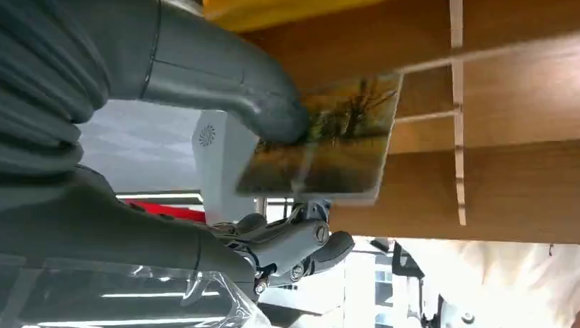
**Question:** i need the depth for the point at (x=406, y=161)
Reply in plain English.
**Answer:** Looks like 23.3 cm.

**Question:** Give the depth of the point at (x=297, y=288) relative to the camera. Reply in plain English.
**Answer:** Around 579.6 cm.

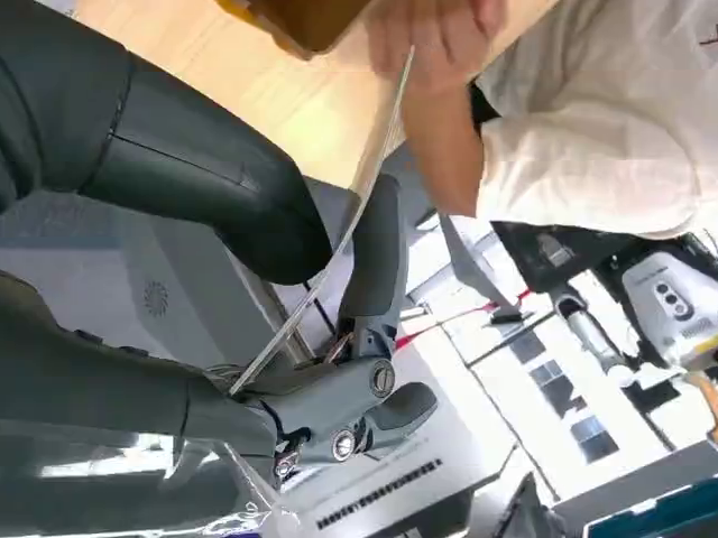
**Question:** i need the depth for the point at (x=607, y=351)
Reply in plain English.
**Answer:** Looks like 181.4 cm.

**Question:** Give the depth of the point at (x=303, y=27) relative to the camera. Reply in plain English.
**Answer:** Around 20.6 cm.

